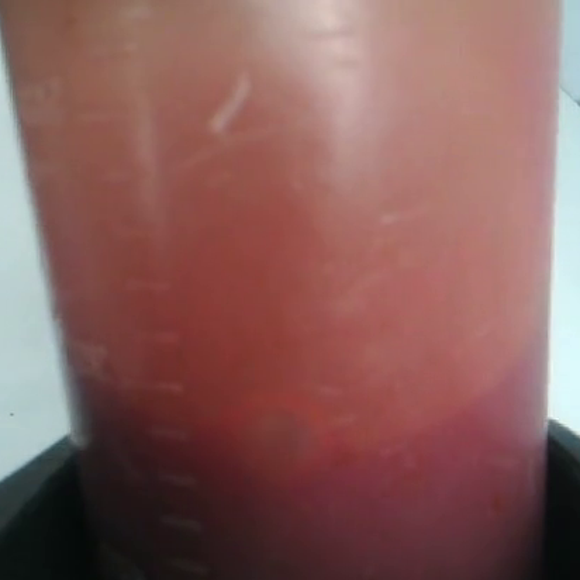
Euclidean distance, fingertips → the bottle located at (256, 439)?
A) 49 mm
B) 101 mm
A) 49 mm
